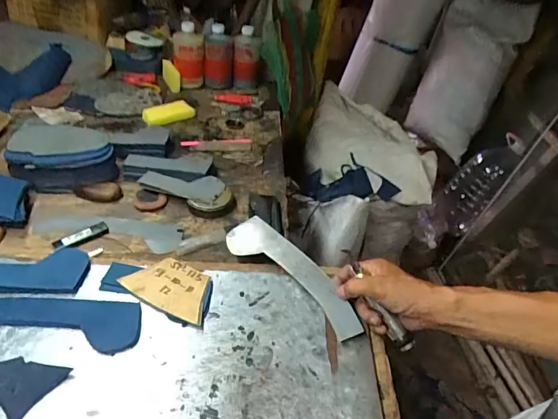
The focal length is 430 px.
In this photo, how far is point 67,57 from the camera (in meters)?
1.044

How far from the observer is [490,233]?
68.74 inches

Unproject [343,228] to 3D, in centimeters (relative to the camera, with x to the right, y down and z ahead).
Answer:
(16.4, 4.8, 107.9)

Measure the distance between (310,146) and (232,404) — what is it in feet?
2.793

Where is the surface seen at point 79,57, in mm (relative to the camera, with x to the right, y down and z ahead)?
(-489, -373, 1049)

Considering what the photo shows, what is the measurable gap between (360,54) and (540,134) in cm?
88.9

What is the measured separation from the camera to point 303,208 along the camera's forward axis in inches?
41.44

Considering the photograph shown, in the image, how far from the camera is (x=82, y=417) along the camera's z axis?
0.434m

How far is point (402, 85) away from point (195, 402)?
2.136 metres

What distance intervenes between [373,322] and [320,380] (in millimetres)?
93

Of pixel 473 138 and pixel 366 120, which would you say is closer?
pixel 366 120

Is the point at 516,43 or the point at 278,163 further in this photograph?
the point at 516,43

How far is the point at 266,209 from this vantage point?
73.3 cm

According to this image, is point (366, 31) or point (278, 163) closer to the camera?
point (278, 163)

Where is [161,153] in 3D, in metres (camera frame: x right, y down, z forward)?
(-0.235, -0.111, 0.848)

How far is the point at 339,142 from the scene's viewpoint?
1.218m

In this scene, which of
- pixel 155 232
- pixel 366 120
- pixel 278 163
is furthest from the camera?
pixel 366 120

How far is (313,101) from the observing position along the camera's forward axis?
1.367 metres

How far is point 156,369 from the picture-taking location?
0.480 metres

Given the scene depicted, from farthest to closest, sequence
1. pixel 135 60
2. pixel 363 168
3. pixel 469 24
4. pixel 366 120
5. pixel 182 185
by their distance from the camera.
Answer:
pixel 469 24 > pixel 366 120 > pixel 363 168 > pixel 135 60 > pixel 182 185

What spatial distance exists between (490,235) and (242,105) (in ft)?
4.118

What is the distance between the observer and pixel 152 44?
1.067 metres

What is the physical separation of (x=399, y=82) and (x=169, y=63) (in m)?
1.477
